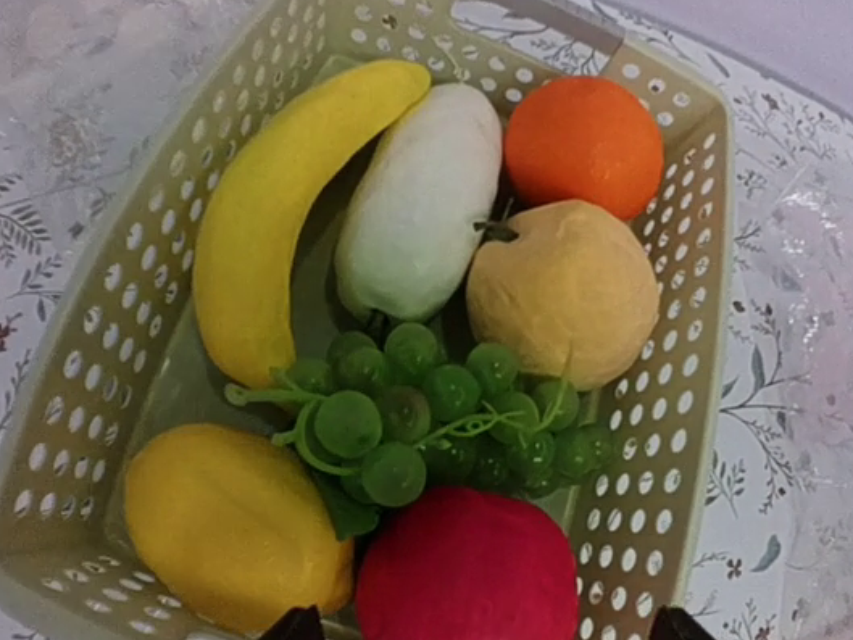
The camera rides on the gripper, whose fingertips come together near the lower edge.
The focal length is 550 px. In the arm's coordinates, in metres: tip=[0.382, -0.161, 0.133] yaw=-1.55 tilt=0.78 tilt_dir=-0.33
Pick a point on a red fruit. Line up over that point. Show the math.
Red fruit: at (466, 603)
Spot straight below the gripper: (421, 593)
Offset right in the image ≈ 0.013 m
Offset up in the image ≈ -0.003 m
Image right, in the arm's axes = (cos(yaw), sin(yaw)) = (cos(-1.55), sin(-1.55)) = (0.021, -1.000)
Image up, in the arm's axes = (-sin(yaw), cos(yaw)) = (1.000, 0.021)
Move = offset right · image right + offset up · image up = 0.013 · (0.021, -1.000) + (-0.003) · (1.000, 0.021) = (-0.003, -0.013) m
New position = tip + move = (0.382, -0.161) + (-0.003, -0.013) = (0.379, -0.174) m
Distance to move = √((-0.003)² + (-0.013)²) = 0.013 m
Already lined up (within 0.02 m)? 0.013 < 0.02, so yes
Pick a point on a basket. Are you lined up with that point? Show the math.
Basket: at (123, 369)
Spot straight below the gripper: (421, 593)
Offset right in the image ≈ -0.104 m
Offset up in the image ≈ 0.066 m
Image right, in the arm's axes = (cos(yaw), sin(yaw)) = (cos(-1.55), sin(-1.55)) = (0.021, -1.000)
Image up, in the arm's axes = (-sin(yaw), cos(yaw)) = (1.000, 0.021)
Move = offset right · image right + offset up · image up = -0.104 · (0.021, -1.000) + 0.066 · (1.000, 0.021) = (0.064, 0.105) m
New position = tip + move = (0.382, -0.161) + (0.064, 0.105) = (0.446, -0.056) m
Distance to move = √(0.064² + 0.105²) = 0.123 m
Lined up (within 0.02 m)? 0.123 ≥ 0.02, so no
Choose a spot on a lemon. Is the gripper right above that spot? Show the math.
Lemon: at (226, 518)
Spot straight below the gripper: (421, 593)
Offset right in the image ≈ -0.057 m
Offset up in the image ≈ 0.019 m
Image right, in the arm's axes = (cos(yaw), sin(yaw)) = (cos(-1.55), sin(-1.55)) = (0.021, -1.000)
Image up, in the arm's axes = (-sin(yaw), cos(yaw)) = (1.000, 0.021)
Move = offset right · image right + offset up · image up = -0.057 · (0.021, -1.000) + 0.019 · (1.000, 0.021) = (0.018, 0.057) m
New position = tip + move = (0.382, -0.161) + (0.018, 0.057) = (0.400, -0.104) m
Distance to move = √(0.018² + 0.057²) = 0.060 m
Lined up (within 0.02 m)? 0.060 ≥ 0.02, so no
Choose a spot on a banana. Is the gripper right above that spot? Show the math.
Banana: at (252, 224)
Spot straight below the gripper: (421, 593)
Offset right in the image ≈ -0.058 m
Offset up in the image ≈ 0.109 m
Image right, in the arm's axes = (cos(yaw), sin(yaw)) = (cos(-1.55), sin(-1.55)) = (0.021, -1.000)
Image up, in the arm's axes = (-sin(yaw), cos(yaw)) = (1.000, 0.021)
Move = offset right · image right + offset up · image up = -0.058 · (0.021, -1.000) + 0.109 · (1.000, 0.021) = (0.108, 0.060) m
New position = tip + move = (0.382, -0.161) + (0.108, 0.060) = (0.490, -0.101) m
Distance to move = √(0.108² + 0.060²) = 0.124 m
Lined up (within 0.02 m)? 0.124 ≥ 0.02, so no
